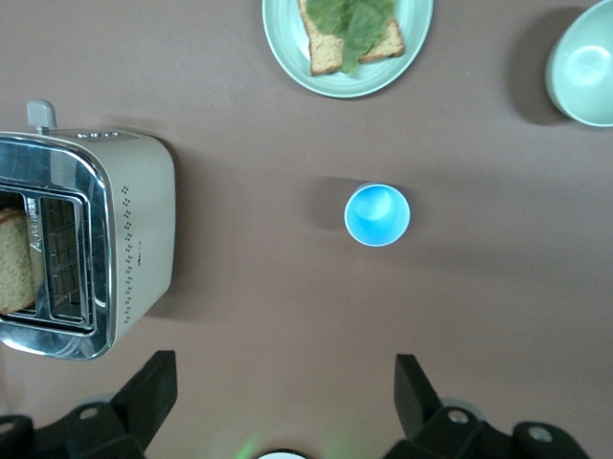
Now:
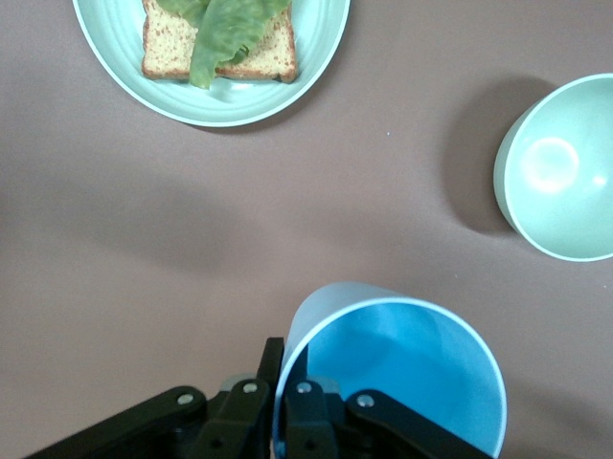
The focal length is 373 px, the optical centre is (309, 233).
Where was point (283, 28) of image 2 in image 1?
[391, 24]
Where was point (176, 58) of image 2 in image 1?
[330, 60]
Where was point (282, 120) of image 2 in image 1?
[395, 81]
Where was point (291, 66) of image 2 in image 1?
[401, 46]
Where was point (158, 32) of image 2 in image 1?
[317, 47]
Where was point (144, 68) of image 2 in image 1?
[312, 70]
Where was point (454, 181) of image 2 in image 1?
[518, 93]
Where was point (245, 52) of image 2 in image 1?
[373, 45]
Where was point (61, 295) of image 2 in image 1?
[276, 224]
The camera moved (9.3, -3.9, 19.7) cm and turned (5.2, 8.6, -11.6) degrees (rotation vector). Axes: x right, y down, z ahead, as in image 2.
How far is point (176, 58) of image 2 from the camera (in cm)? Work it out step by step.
Match in image 1: (330, 60)
Lens distortion: small
Without the rotation = (330, 60) rotated by (-5.2, -8.6, 11.6) degrees = (304, 102)
Parallax in x = 304 - 176 = 128 px
Pixels from centre = 304 - 309 = -5 px
Depth = (focal length * move right - pixels from centre * move ahead) / parallax = (373 * 9.3 - (-5) * 19.7) / 128 = (3468.9 - (-98.5)) / 128 = 3567.4 / 128 = 27.9 cm
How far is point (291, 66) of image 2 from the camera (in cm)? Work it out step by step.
Match in image 1: (401, 46)
Lens distortion: small
Without the rotation = (401, 46) rotated by (-5.2, -8.6, 11.6) degrees = (371, 106)
Parallax in x = 371 - 291 = 80 px
Pixels from centre = 371 - 309 = 62 px
Depth = (focal length * move right - pixels from centre * move ahead) / parallax = (373 * 9.3 - 62 * 19.7) / 80 = (3468.9 - 1221.4) / 80 = 2247.5 / 80 = 28.1 cm
